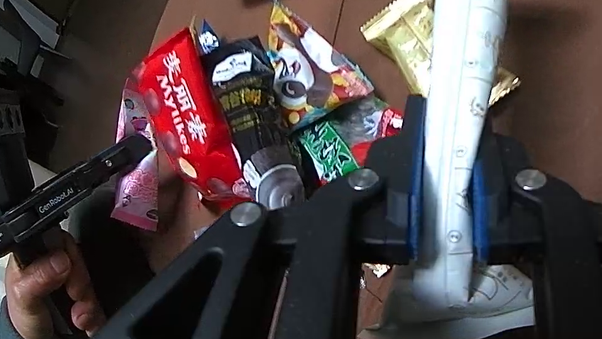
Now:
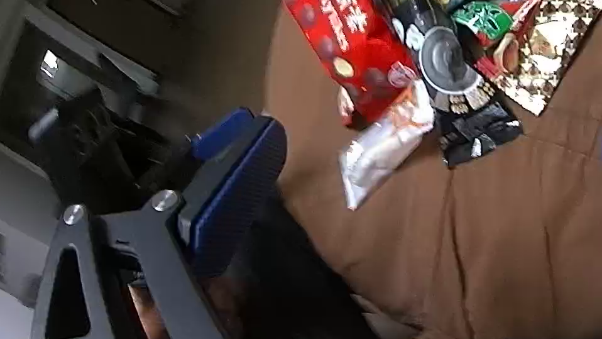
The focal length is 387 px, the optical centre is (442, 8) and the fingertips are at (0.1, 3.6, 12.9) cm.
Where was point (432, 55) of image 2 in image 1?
[269, 198]
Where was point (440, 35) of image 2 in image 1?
[279, 176]
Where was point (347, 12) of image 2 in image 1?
[188, 117]
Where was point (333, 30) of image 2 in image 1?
[176, 128]
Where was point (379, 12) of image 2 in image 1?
[221, 124]
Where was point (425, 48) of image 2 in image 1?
[262, 188]
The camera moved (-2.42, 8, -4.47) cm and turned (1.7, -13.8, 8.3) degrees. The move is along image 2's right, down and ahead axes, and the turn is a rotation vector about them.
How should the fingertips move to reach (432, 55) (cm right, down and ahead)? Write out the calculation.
In image 1: (269, 198)
Lens distortion: too large to triangulate
Depth ≈ 21.1 cm
Right of the camera = (x - centre x) · depth / focal length = (432 - 442) · 21.1 / 387 = -0.5 cm
Down from the camera = (y - centre y) · depth / focal length = (55 - 8) · 21.1 / 387 = 2.6 cm
Offset = (right, down, depth) - fingertips = (-0.5, 2.6, 21.1) - (0.1, 3.6, 12.9) = (-0.6, -1.0, 8.2) cm
If I closed now, would that point be between the fingertips? no
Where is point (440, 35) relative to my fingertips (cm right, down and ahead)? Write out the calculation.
In image 1: (279, 176)
Lens distortion: too large to triangulate
Depth ≈ 21.5 cm
Right of the camera = (x - centre x) · depth / focal length = (440 - 442) · 21.5 / 387 = -0.1 cm
Down from the camera = (y - centre y) · depth / focal length = (35 - 8) · 21.5 / 387 = 1.5 cm
Offset = (right, down, depth) - fingertips = (-0.1, 1.5, 21.5) - (0.1, 3.6, 12.9) = (-0.2, -2.1, 8.6) cm
If I closed now, would that point be between the fingertips? no
